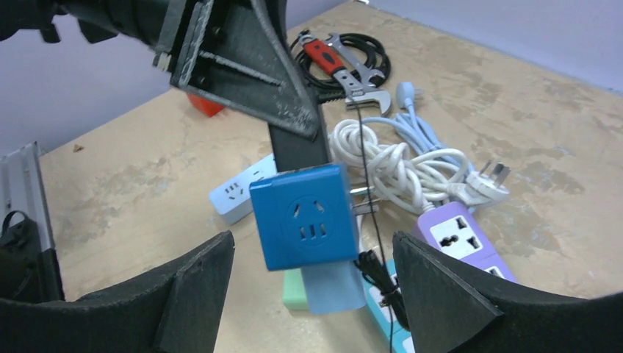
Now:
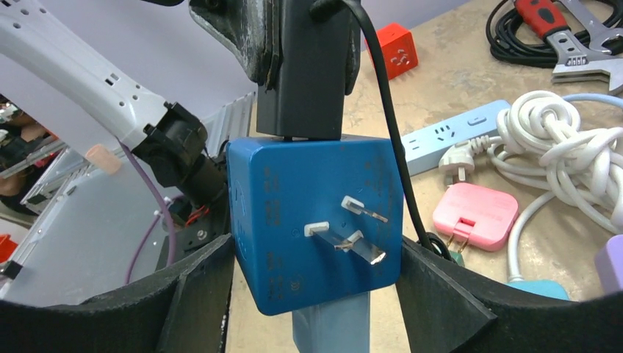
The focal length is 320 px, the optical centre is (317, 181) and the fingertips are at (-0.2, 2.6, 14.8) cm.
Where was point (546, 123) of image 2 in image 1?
[360, 143]
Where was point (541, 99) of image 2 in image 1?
[351, 126]
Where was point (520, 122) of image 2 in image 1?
[342, 145]
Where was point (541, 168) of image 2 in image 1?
[361, 177]
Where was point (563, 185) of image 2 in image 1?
[378, 186]
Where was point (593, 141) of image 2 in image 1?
[393, 154]
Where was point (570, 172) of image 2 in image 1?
[380, 177]
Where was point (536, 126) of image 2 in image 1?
[354, 146]
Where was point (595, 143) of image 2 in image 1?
[395, 155]
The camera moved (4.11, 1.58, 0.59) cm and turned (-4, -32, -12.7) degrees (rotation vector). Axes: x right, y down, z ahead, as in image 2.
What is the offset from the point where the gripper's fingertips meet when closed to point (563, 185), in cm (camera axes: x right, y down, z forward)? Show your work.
Match in image 1: (378, 186)
Lens distortion: too large to triangulate
Depth by eye ≈ 25.7 cm
Right of the camera ≈ 20.1 cm
Down from the camera ≈ 0.4 cm
From the fingertips = (right, down, depth) - fingertips = (20.1, 0.4, 25.7) - (-0.2, 2.6, 14.8) = (20.3, -2.2, 10.9) cm
Would the fingertips close on that exact spot? no
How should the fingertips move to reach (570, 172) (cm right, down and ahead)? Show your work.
Match in image 1: (380, 177)
Lens distortion: too large to triangulate
Depth by eye ≈ 25.3 cm
Right of the camera ≈ 20.3 cm
Down from the camera ≈ -0.7 cm
From the fingertips = (right, down, depth) - fingertips = (20.3, -0.7, 25.3) - (-0.2, 2.6, 14.8) = (20.5, -3.3, 10.5) cm
Would the fingertips close on that exact spot? no
